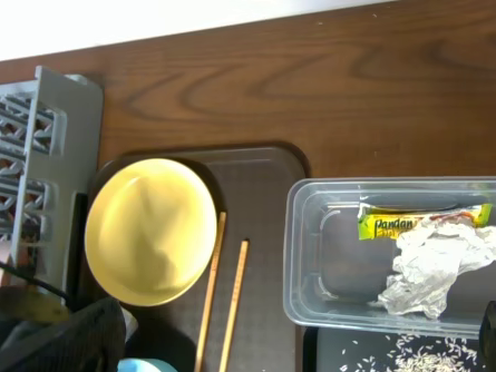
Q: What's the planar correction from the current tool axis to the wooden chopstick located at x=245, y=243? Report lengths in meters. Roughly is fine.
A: left 0.07m, then down 0.16m
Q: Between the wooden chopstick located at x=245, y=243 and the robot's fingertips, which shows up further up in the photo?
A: the wooden chopstick located at x=245, y=243
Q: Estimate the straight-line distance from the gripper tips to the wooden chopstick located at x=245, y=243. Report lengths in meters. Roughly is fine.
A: 0.36m
